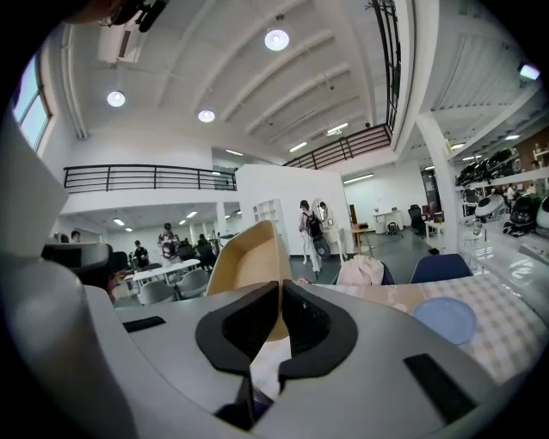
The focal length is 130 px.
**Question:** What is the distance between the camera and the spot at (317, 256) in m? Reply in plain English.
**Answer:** Looks like 2.61 m.

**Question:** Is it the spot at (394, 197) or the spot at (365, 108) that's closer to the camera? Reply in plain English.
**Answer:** Going with the spot at (394, 197).

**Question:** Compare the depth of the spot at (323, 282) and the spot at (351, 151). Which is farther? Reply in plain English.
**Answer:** The spot at (351, 151) sits farther back.

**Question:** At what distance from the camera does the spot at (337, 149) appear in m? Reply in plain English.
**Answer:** Somewhere near 4.11 m.

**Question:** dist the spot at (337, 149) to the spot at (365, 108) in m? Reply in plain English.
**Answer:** Just about 3.59 m.

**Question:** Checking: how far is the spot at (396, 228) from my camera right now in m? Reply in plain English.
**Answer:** Estimated at 3.33 m.

